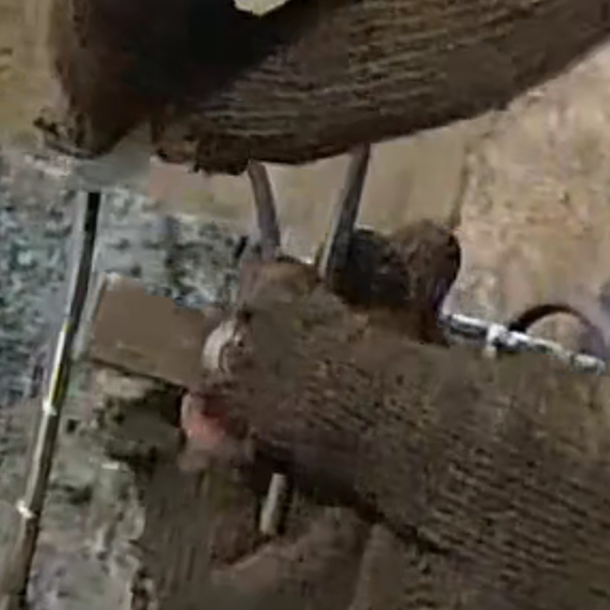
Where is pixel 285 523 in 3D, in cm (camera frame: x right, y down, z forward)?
(-0.4, 4.2, 24.5)

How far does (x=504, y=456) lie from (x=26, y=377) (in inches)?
6.17

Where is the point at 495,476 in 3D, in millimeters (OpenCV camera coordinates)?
(33, 29, 221)

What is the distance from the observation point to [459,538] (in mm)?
225

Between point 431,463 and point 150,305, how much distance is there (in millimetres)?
66

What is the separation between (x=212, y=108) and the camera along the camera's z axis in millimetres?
220

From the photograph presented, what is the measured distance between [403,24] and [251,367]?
0.237 feet

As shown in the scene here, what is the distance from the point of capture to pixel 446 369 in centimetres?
22.8

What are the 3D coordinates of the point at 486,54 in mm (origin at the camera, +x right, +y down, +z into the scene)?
(30, -41, 204)

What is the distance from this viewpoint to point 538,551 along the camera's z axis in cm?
22.3

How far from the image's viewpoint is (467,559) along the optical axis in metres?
0.226

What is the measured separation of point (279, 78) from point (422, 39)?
2.7 centimetres

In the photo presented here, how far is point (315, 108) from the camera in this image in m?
0.213

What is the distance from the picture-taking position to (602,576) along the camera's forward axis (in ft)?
0.730

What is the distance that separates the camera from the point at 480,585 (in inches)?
8.90

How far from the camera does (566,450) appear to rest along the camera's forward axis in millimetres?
220
